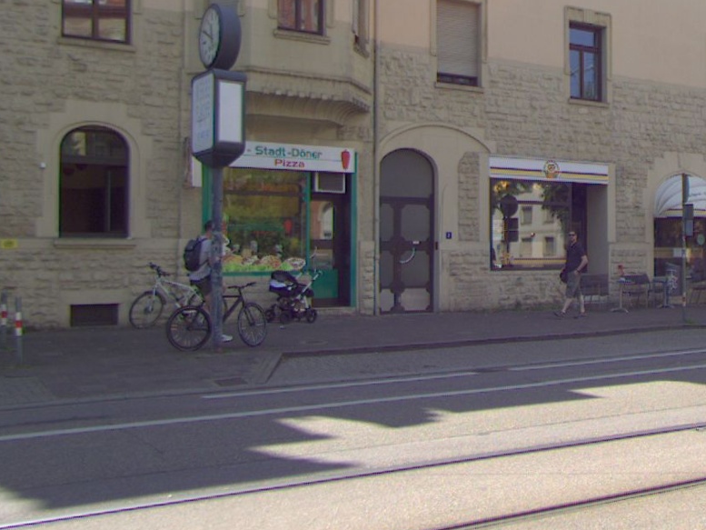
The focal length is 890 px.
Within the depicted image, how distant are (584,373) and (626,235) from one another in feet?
41.0

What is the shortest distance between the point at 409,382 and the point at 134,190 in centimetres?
881

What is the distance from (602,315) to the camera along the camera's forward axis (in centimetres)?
1832

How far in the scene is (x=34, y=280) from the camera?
1747cm

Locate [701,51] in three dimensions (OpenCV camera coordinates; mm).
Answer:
(9732, -5807, 23748)

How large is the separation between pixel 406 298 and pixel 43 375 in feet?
31.7

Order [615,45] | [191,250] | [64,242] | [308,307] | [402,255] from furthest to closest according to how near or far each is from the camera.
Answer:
[615,45]
[402,255]
[308,307]
[64,242]
[191,250]

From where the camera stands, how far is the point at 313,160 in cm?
1918

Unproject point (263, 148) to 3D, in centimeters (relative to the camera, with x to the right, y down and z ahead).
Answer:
(-171, -227, 1874)

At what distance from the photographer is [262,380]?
39.5 feet

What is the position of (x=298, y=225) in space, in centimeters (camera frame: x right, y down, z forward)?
(-107, -82, 1969)

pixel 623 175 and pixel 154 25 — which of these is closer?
pixel 154 25

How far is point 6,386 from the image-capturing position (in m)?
11.7

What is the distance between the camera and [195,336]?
1476 centimetres

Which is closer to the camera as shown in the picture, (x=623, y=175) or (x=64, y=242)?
(x=64, y=242)

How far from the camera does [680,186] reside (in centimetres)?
1862

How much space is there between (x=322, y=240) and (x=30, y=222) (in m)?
5.60

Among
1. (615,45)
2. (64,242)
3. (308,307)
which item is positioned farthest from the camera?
(615,45)

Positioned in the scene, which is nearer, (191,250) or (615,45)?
(191,250)

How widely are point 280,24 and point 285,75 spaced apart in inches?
40.0

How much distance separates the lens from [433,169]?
67.4 ft

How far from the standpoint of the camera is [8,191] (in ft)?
56.8

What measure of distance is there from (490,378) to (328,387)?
78.1 inches
